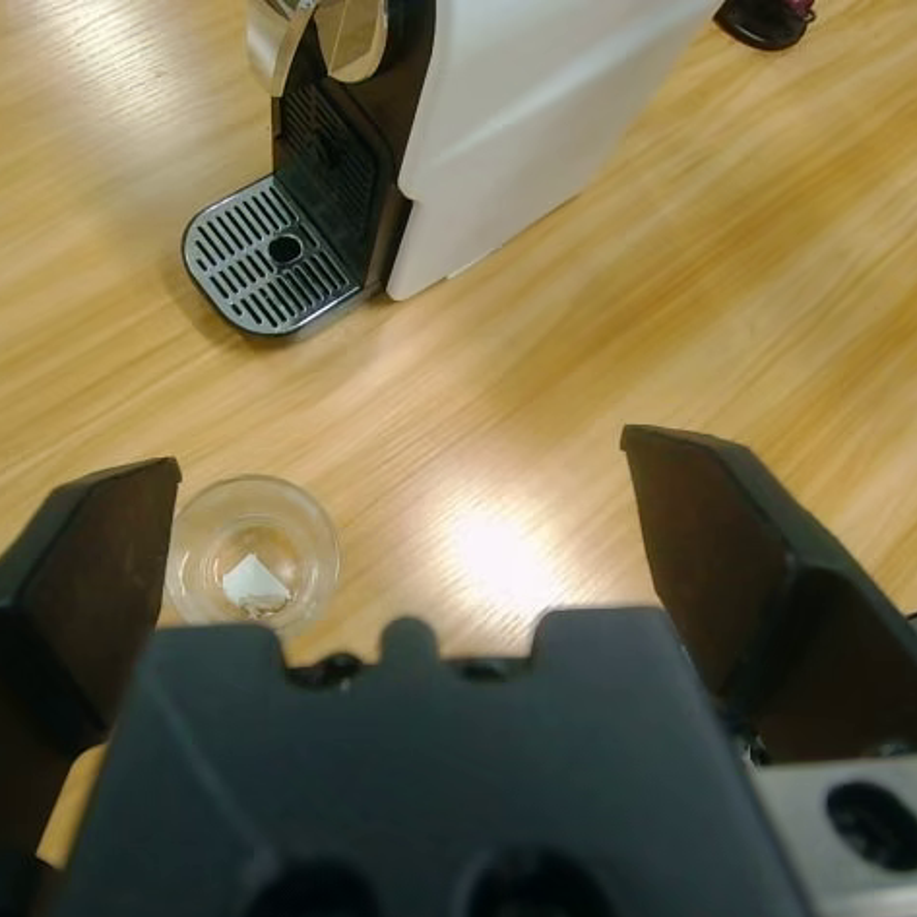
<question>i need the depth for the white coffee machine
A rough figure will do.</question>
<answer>The depth is 21 centimetres.</answer>
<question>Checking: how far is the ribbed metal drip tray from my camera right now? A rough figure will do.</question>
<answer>It's roughly 32 centimetres from the lens.</answer>
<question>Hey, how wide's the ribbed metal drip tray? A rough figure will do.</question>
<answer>Around 7 centimetres, I'd say.</answer>
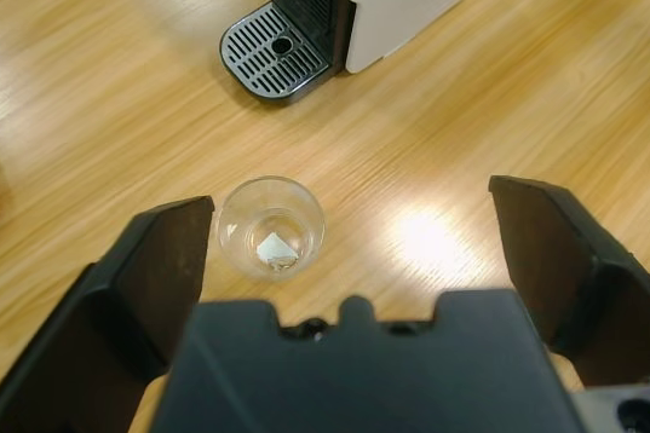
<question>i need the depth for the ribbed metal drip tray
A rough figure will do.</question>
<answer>The depth is 32 centimetres.</answer>
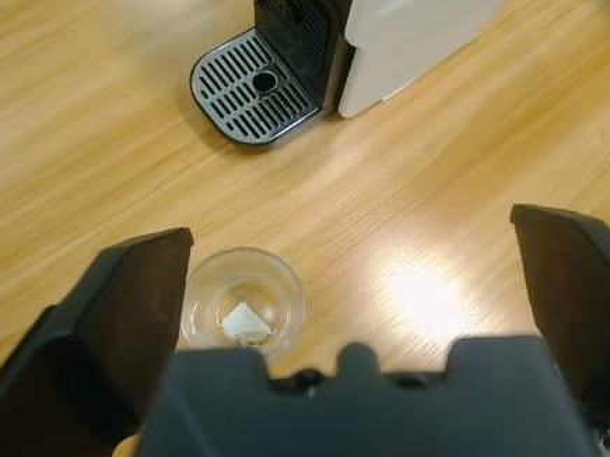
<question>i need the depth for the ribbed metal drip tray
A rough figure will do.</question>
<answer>The depth is 32 centimetres.</answer>
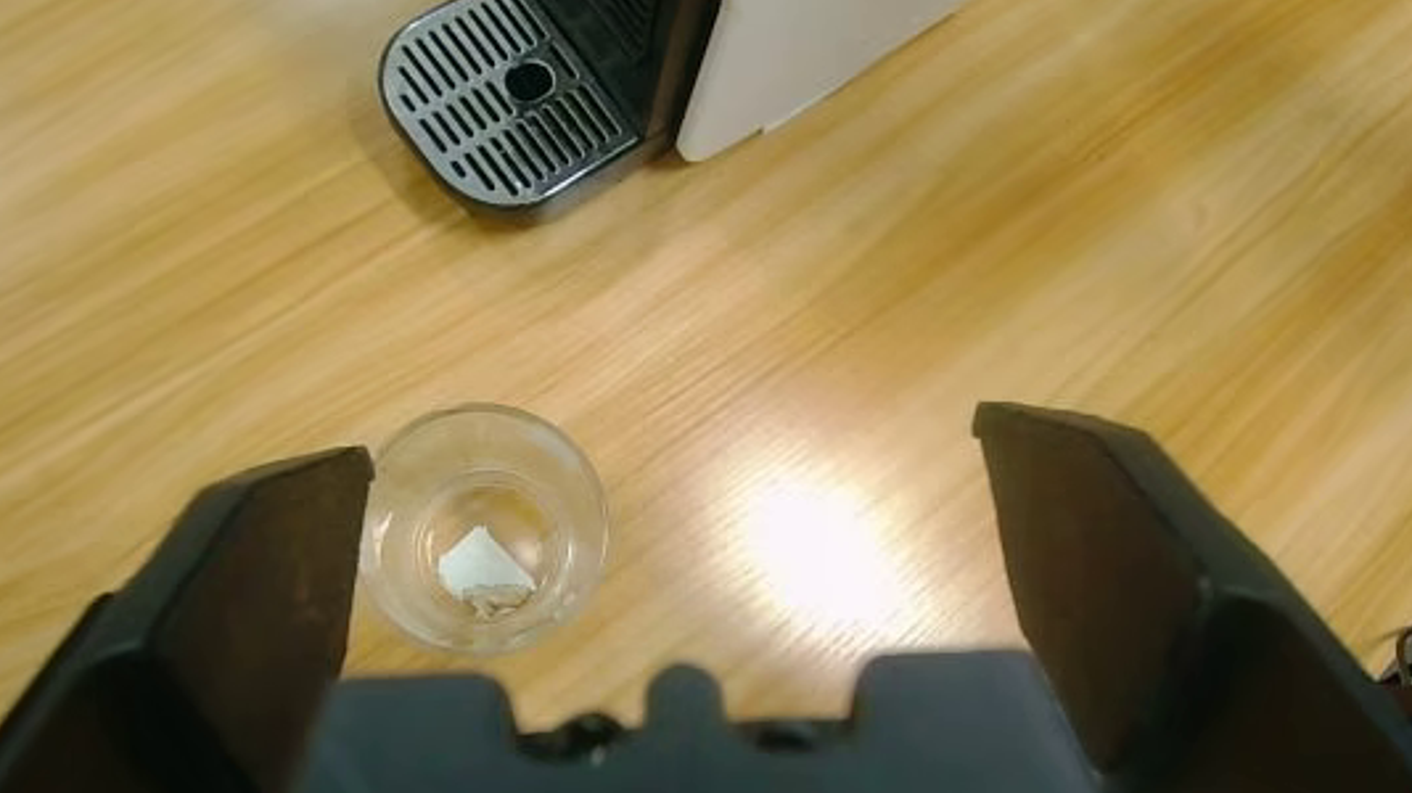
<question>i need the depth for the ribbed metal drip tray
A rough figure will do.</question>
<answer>The depth is 30 centimetres.</answer>
